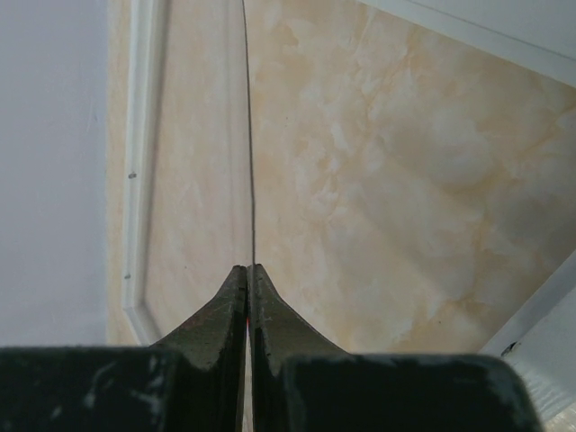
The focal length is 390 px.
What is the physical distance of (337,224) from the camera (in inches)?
7.77

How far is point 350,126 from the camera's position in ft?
0.59

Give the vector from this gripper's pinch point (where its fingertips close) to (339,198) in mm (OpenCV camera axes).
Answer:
(40, -30, 45)

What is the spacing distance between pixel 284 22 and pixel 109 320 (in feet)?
2.23

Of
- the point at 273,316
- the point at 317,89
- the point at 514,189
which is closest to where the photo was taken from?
the point at 273,316

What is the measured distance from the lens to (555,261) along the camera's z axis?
126 millimetres

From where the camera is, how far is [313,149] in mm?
201

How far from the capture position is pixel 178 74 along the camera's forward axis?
0.996ft

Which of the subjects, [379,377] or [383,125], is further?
[383,125]

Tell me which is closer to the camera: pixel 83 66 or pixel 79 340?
pixel 83 66

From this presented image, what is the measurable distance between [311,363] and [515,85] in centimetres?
12.7

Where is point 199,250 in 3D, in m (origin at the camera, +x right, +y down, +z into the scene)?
(-0.077, 0.030, 0.331)

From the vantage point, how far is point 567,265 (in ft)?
0.36

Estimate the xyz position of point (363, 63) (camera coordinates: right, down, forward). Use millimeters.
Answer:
(32, -65, 168)

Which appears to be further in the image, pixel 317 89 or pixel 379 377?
pixel 317 89

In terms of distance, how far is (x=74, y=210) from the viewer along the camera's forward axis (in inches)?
22.40

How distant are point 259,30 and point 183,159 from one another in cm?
14.3

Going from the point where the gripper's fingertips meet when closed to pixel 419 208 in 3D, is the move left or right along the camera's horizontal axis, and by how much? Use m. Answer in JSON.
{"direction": "right", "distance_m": 0.067}

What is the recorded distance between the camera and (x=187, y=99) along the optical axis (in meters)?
0.30

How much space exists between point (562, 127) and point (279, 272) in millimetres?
163

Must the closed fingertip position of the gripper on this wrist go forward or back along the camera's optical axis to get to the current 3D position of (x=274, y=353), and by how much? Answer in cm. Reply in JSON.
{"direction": "back", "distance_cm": 7.8}

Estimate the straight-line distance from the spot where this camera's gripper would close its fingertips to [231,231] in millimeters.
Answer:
137

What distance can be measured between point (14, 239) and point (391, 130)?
1.933ft

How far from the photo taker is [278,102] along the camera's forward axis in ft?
0.71

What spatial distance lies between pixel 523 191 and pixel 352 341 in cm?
11.2

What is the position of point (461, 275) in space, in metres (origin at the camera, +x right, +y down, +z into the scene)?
(0.065, 0.023, 0.151)

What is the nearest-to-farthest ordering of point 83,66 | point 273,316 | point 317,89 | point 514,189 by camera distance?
1. point 273,316
2. point 514,189
3. point 317,89
4. point 83,66
